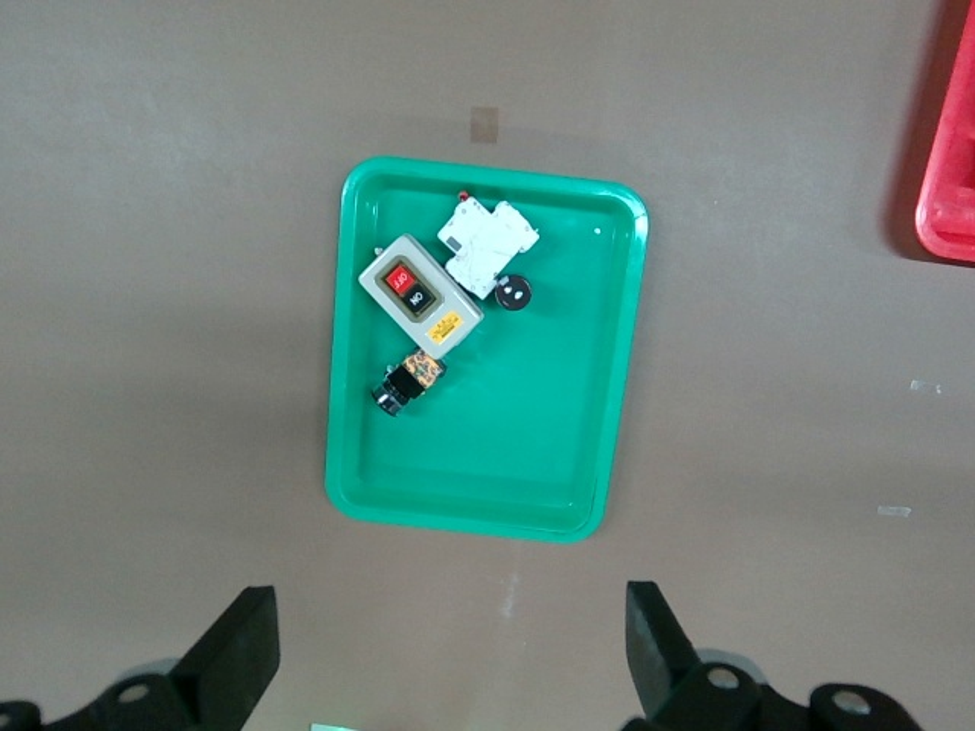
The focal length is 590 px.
Operator: Camera distance of the green tray at 503,453? Give it in millimeters. Just the number.
Robot: 572
Operator: Which way should I jog the tool to line it up with the green tray at 503,453, left or right?
Robot: right
